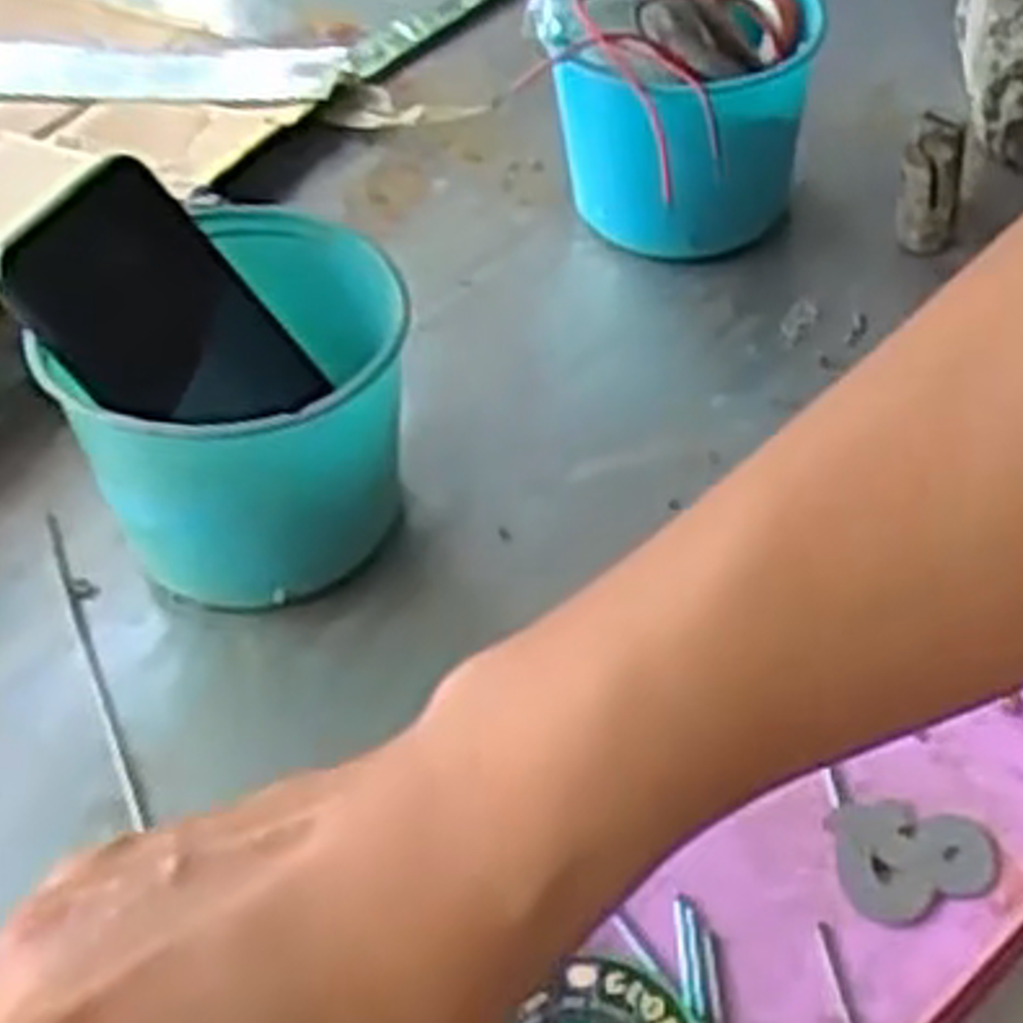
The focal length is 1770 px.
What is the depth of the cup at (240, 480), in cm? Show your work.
Endpoints: (219, 205), (222, 612)
True span ≈ 15.4 cm
Span in pixels = √((222 − 219)² + (612 − 205)²) = 407 px
Distance from the camera = focal length × true span ÷ span in pixels = 1770 × 15.4 ÷ 407 = 67.0 cm
